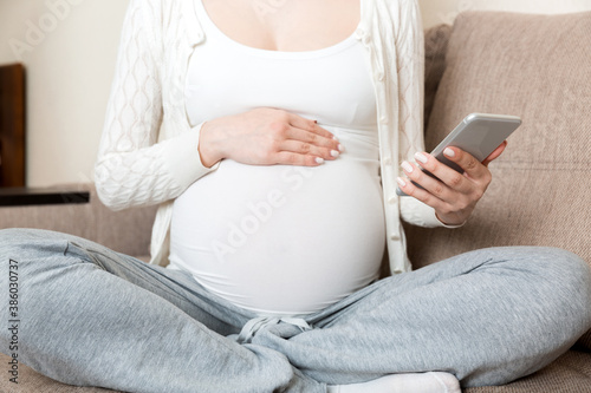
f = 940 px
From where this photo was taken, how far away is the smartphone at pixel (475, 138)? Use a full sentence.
The distance from the camera to the smartphone at pixel (475, 138) is 0.944 m.
